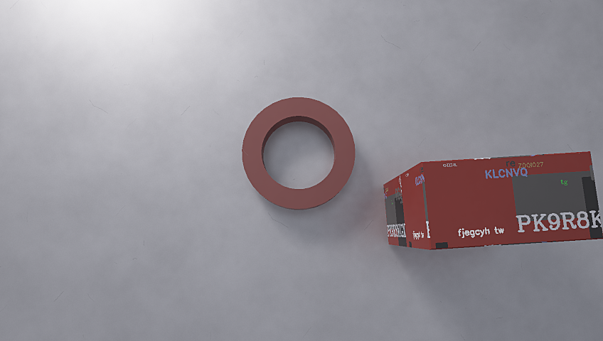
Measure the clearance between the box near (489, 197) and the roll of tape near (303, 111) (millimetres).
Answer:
37 mm
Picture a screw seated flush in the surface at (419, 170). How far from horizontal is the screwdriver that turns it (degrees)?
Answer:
1 degree
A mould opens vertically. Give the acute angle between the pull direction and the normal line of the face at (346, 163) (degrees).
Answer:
0 degrees
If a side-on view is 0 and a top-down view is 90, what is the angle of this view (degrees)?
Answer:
82 degrees
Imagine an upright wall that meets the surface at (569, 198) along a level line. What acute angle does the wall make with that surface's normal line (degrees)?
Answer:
0 degrees
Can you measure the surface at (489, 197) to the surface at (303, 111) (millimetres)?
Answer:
212 mm
